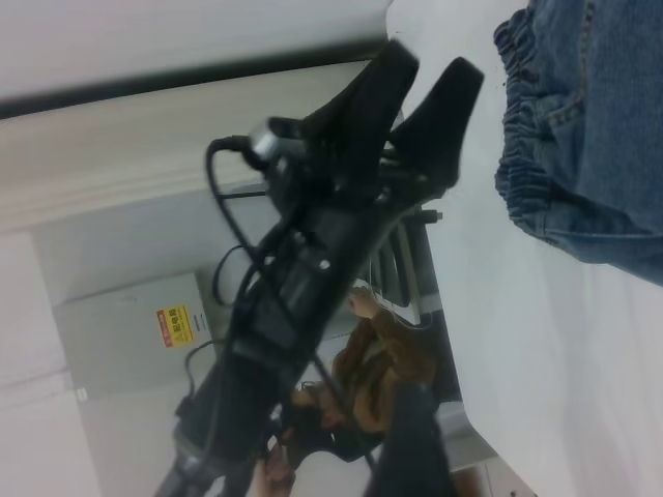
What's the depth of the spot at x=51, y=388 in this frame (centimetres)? About 341.2 centimetres.
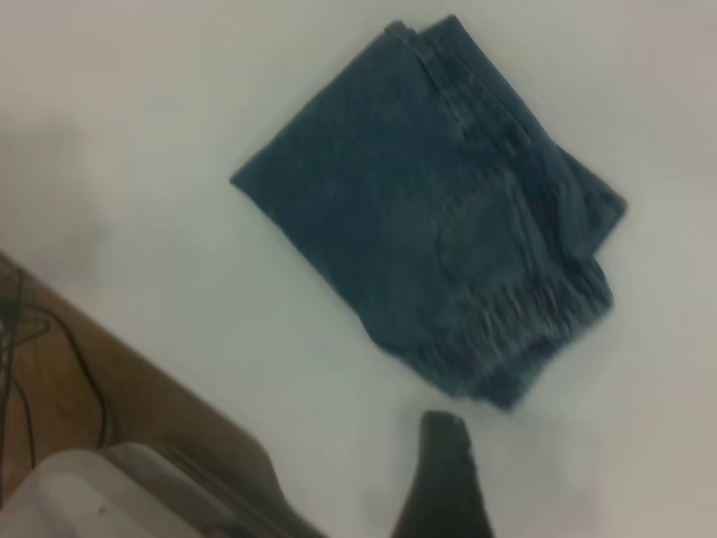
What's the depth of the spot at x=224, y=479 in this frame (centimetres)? About 50.2 centimetres.
